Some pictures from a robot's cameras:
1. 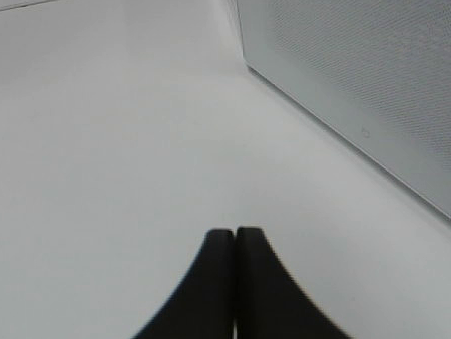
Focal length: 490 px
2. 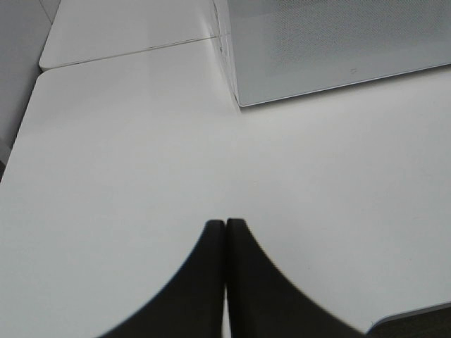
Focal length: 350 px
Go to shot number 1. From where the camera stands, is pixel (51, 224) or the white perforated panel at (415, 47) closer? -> the white perforated panel at (415, 47)
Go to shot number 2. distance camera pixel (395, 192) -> approx. 41 centimeters
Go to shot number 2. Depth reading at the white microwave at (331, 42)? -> approx. 47 centimeters
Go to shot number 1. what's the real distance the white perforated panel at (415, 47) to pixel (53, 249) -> approx. 33 centimeters
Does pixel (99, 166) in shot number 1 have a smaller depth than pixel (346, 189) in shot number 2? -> no
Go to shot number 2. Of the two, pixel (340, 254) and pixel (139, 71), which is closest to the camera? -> pixel (340, 254)
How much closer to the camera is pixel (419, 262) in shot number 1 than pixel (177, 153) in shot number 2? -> 12 centimeters
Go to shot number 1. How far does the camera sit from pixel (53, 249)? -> approx. 43 centimeters
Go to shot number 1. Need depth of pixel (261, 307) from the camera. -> approx. 8 centimeters
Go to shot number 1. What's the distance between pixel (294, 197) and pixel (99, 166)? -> approx. 19 centimeters
